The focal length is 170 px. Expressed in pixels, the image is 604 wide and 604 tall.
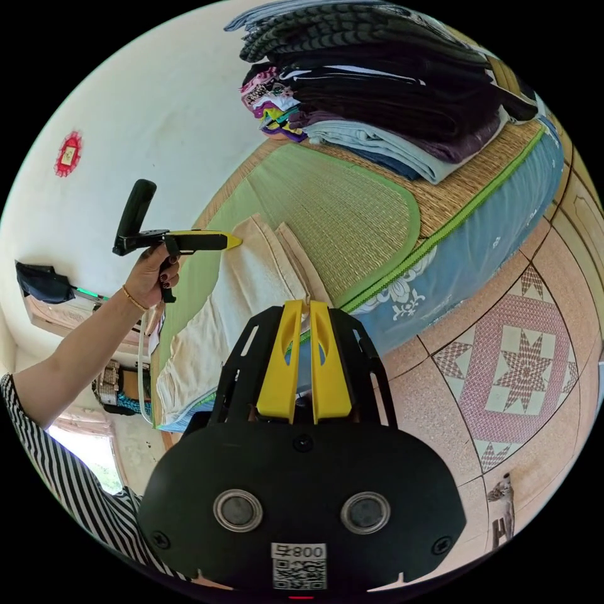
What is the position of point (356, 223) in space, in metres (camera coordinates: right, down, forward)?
(0.079, -0.120, 0.232)

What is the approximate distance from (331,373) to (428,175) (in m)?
0.27

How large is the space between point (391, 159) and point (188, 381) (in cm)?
68.4

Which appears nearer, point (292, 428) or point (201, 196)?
point (292, 428)

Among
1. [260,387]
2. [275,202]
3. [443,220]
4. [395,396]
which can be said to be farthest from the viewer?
[395,396]

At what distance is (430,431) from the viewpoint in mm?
452

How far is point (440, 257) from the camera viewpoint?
0.551ft

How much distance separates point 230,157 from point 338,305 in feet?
3.25

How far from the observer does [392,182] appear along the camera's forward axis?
0.21 meters

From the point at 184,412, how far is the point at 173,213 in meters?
1.01

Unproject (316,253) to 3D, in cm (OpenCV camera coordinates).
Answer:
(2.2, -8.1, 26.5)

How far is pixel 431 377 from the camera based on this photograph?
51.0cm

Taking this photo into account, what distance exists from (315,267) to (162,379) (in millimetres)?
764

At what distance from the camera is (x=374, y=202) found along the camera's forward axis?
0.728ft

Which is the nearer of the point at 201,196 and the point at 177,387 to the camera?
the point at 177,387

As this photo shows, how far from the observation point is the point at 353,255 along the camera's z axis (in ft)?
0.73

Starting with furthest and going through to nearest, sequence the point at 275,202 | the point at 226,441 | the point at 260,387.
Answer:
the point at 275,202 → the point at 260,387 → the point at 226,441

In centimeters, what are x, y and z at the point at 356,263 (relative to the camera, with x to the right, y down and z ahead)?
(7.1, -5.5, 21.7)

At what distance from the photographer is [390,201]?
20.5 centimetres

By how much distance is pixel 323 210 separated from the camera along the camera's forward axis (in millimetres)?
281

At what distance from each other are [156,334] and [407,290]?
1.24m

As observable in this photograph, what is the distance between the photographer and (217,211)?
2.184ft
